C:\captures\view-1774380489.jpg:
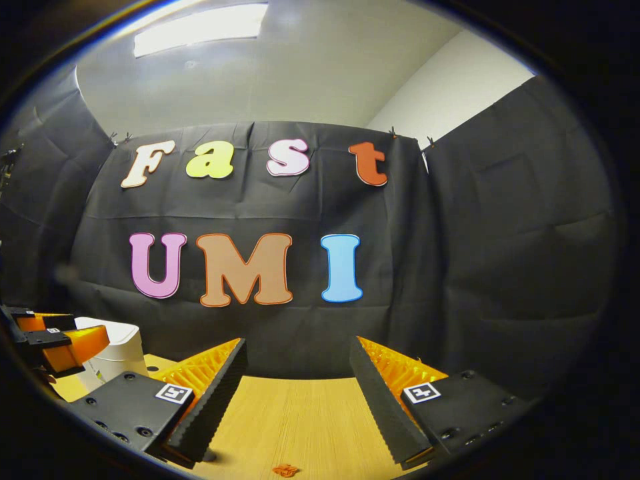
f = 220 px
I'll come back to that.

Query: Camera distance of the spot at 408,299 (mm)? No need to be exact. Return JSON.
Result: {"estimate_mm": 835}
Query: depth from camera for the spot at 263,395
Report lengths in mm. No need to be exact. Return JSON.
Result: {"estimate_mm": 530}
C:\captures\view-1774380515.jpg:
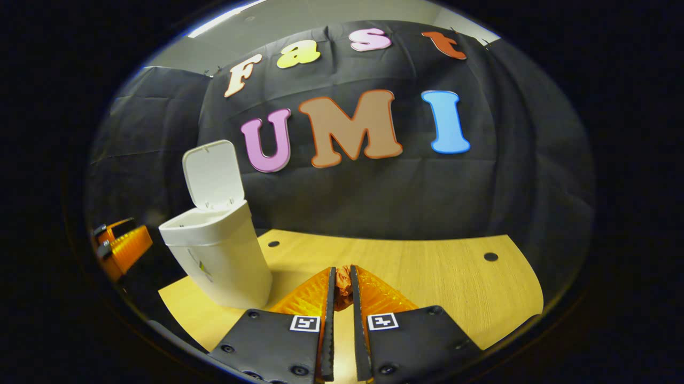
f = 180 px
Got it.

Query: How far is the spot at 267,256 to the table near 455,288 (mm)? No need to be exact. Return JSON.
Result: {"estimate_mm": 646}
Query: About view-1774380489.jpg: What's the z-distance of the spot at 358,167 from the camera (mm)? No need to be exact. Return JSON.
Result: {"estimate_mm": 1013}
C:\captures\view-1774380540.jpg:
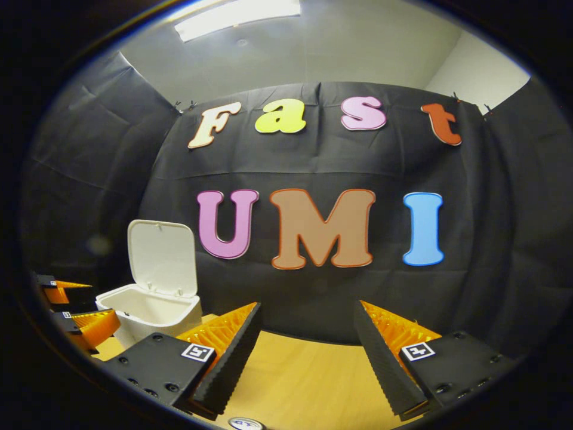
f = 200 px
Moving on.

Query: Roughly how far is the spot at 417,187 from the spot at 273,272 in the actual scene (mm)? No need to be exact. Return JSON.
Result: {"estimate_mm": 635}
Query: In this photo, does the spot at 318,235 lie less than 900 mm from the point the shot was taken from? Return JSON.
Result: {"estimate": true}
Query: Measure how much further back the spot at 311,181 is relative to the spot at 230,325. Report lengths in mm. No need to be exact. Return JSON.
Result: {"estimate_mm": 586}
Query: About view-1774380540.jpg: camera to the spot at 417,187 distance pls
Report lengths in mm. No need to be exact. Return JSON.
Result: {"estimate_mm": 598}
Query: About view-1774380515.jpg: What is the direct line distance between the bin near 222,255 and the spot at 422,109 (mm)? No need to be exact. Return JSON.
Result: {"estimate_mm": 780}
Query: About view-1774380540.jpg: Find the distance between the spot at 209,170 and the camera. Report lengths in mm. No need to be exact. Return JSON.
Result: {"estimate_mm": 801}
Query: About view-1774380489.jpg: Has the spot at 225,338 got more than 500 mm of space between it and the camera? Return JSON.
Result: {"estimate": true}
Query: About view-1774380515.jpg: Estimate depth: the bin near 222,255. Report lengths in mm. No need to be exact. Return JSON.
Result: {"estimate_mm": 265}
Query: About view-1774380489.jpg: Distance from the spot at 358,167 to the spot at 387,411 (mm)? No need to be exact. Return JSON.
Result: {"estimate_mm": 1078}
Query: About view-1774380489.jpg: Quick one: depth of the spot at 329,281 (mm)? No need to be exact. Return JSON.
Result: {"estimate_mm": 805}
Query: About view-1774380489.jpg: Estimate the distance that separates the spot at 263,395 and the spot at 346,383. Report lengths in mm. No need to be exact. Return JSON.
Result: {"estimate_mm": 318}
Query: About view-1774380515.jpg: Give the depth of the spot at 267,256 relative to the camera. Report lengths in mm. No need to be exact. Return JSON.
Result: {"estimate_mm": 623}
